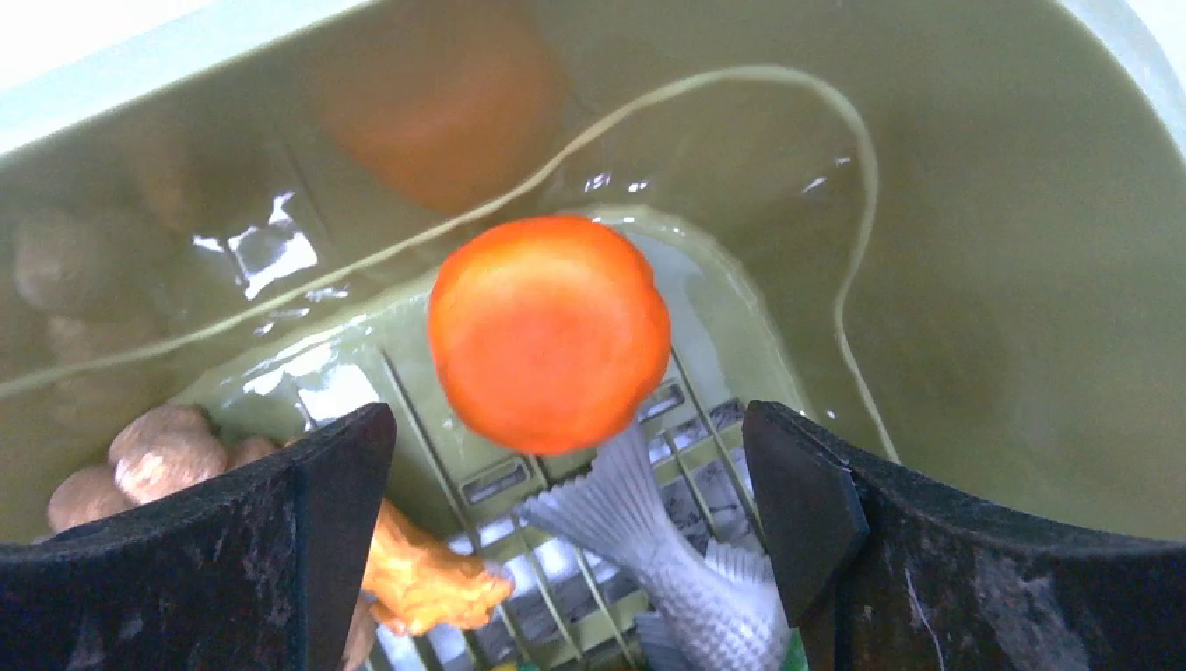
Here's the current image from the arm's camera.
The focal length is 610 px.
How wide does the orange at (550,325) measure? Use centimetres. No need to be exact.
The true width of the orange at (550,325) is 7 centimetres.

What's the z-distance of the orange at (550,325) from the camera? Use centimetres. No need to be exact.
Relative to the camera, the orange at (550,325) sits at a depth of 16 centimetres.

